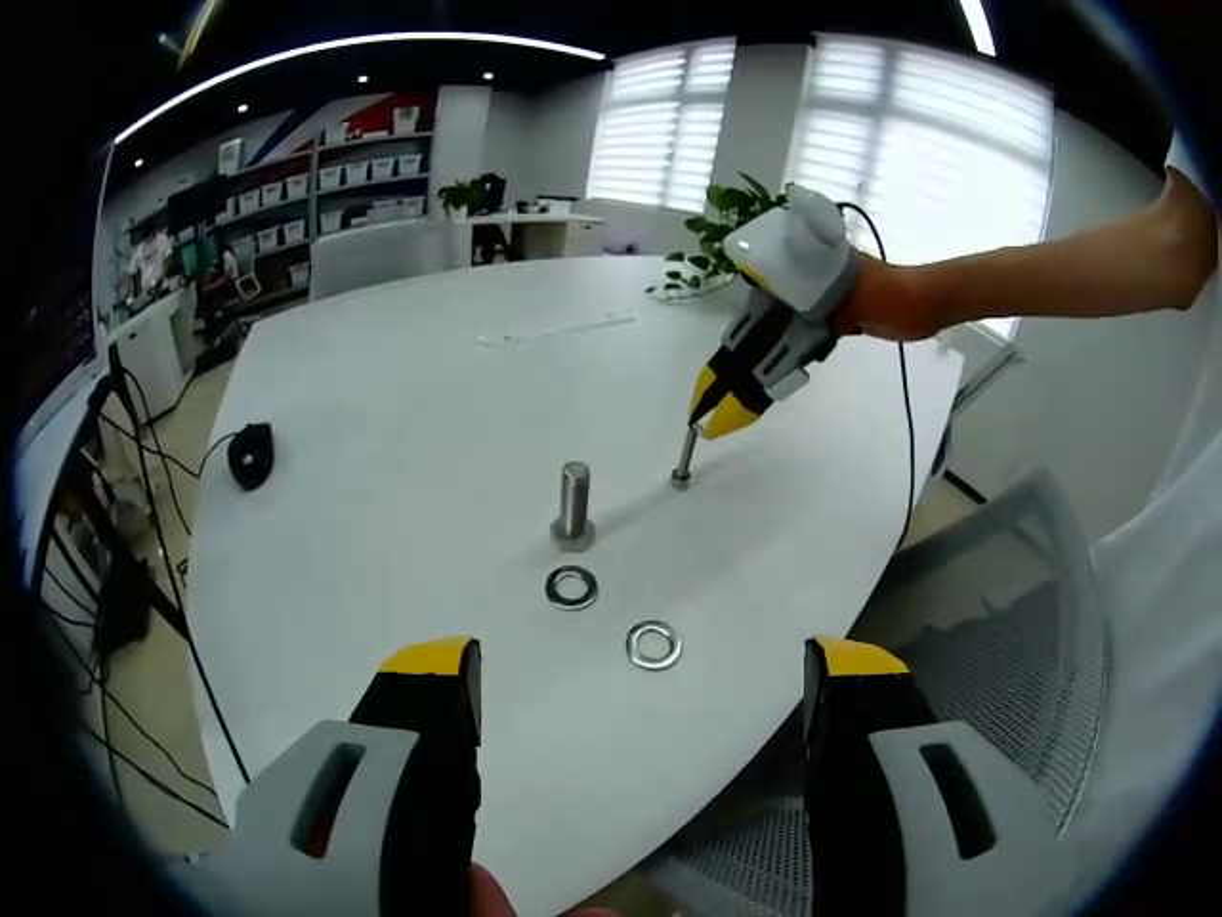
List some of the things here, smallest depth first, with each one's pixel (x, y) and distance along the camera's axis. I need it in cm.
white desk: [489, 453], 37.3 cm
green potted plant: [684, 287], 91.4 cm
green potted plant: [459, 197], 213.1 cm
white storage box: [331, 222], 238.2 cm
white storage box: [407, 165], 258.4 cm

